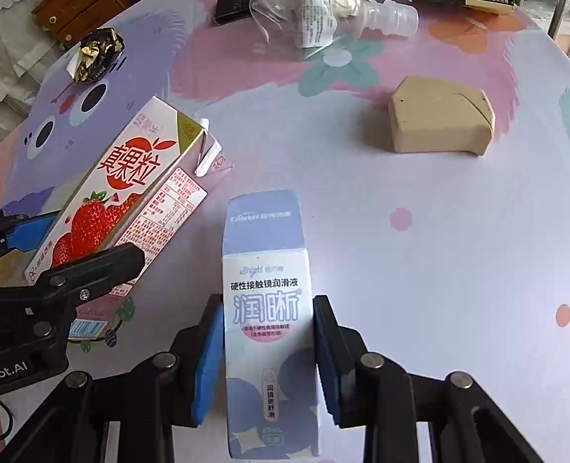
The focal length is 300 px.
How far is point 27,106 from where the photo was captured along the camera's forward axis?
1.01 m

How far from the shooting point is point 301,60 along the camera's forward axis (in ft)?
0.66

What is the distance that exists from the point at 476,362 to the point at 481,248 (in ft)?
0.19

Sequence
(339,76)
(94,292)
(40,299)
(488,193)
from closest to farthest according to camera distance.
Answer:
(40,299), (94,292), (488,193), (339,76)

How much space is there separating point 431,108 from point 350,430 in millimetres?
171

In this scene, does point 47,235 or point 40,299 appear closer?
point 40,299

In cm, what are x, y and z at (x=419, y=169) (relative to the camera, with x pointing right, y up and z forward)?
(7.6, 3.4, 15.5)

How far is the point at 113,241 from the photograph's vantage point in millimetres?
129

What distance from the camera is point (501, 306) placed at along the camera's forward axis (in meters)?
0.12

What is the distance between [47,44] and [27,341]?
1583 millimetres

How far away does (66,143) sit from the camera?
0.857 feet

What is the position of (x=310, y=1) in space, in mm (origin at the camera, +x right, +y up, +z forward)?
(21, 164, 171)

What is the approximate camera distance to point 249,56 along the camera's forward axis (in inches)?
8.58

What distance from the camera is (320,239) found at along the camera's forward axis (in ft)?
0.52

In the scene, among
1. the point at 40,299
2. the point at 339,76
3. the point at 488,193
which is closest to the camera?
the point at 40,299

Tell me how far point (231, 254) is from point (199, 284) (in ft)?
0.21

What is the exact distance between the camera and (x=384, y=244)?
5.88 inches

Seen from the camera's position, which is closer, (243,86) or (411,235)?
(411,235)

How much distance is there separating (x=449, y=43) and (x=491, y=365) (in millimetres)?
221

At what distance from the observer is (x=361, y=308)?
0.14 metres

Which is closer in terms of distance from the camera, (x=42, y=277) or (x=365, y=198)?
(x=42, y=277)

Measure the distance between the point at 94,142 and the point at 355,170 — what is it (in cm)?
24.3

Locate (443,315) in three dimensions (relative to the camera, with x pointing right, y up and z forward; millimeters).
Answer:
(79, -42, 131)
